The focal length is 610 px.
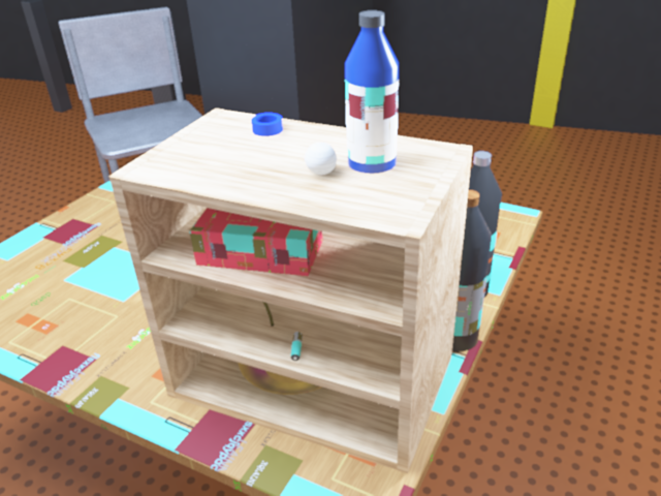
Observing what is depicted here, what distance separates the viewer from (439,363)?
0.999m

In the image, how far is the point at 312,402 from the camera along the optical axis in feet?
3.362

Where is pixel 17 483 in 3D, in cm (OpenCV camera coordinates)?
(-83.6, 62.8, 167.6)

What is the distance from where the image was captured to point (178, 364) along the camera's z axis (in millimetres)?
1054

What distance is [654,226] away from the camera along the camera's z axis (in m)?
2.596

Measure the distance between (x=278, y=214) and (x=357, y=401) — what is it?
0.417m

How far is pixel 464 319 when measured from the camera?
108.8 cm

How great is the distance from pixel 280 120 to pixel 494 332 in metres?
1.401

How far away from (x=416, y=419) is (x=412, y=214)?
34.1 centimetres

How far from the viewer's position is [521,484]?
5.224 ft

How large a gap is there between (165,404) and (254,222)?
39.6 cm

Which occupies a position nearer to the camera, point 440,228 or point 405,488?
point 440,228

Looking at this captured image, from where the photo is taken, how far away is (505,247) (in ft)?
4.631

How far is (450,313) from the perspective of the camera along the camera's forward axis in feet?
3.304

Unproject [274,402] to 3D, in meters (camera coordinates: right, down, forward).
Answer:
(-0.094, 0.258, 1.029)

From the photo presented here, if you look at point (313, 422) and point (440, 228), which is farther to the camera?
point (313, 422)
